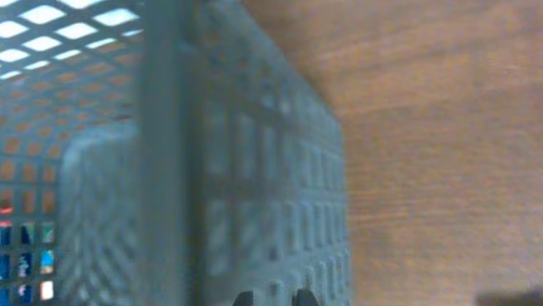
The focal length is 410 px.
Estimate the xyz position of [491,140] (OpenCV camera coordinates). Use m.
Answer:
(0.172, -0.010, 0.312)

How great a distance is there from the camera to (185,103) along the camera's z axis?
10.1 centimetres

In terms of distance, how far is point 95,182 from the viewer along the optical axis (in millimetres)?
473

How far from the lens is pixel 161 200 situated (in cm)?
9.4

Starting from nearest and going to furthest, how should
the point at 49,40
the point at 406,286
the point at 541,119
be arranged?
the point at 49,40 → the point at 541,119 → the point at 406,286

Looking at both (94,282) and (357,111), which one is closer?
(357,111)

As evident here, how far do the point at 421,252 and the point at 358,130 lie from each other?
11.7 cm

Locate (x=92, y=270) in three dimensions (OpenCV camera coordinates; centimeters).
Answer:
(-20.0, 13.2, 45.4)

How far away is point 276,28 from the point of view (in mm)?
418

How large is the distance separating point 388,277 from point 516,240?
0.102m

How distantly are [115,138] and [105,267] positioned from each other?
14.6 centimetres

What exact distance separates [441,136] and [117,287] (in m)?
0.365

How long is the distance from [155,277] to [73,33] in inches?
9.17

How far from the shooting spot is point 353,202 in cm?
35.8

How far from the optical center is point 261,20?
1.404 feet

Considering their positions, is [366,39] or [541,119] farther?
[366,39]

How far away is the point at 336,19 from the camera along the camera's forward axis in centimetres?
38.7

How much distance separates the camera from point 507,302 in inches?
11.55

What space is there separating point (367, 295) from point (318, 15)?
10.39 inches

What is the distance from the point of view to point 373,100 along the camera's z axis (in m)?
0.360

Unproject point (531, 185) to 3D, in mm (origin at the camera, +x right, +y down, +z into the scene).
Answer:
(194, 24, 296)

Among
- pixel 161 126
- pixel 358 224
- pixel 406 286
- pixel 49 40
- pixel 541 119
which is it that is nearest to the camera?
pixel 161 126

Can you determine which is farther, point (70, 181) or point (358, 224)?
point (70, 181)
